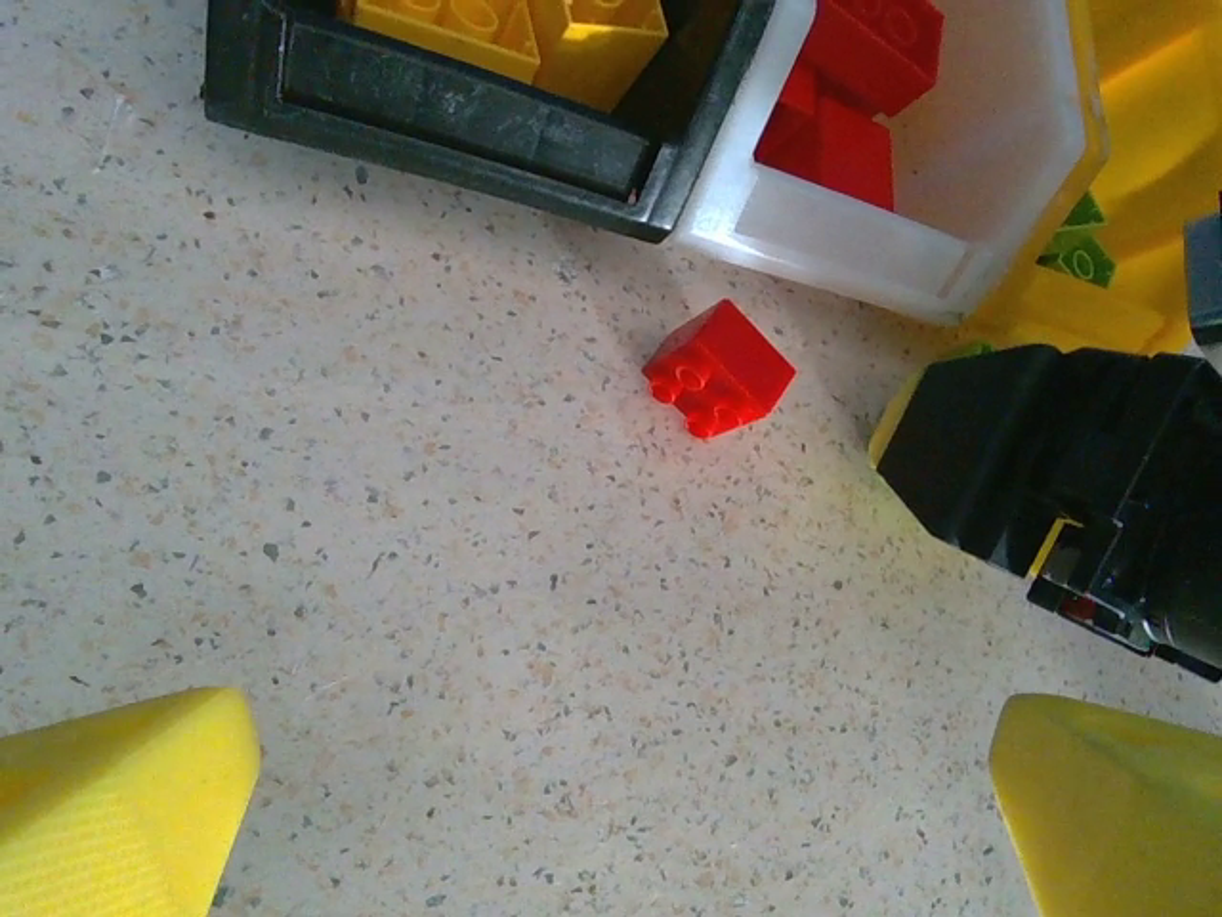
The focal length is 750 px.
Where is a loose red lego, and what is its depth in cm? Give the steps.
Position in the image: (716, 369)
Endpoints: (680, 411), (761, 335)
Apparent span = sqrt((761 - 680)**2 + (411 - 335)**2) = 111 px
Physical span ~ 3.4 cm
Depth = focal length * physical span / apparent span = 750 * 3.4 / 111 = 23.0 cm
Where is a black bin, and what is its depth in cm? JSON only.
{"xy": [440, 134], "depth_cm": 18.1}
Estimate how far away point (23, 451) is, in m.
0.158
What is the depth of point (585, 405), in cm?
22.3
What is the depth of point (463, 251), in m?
0.214
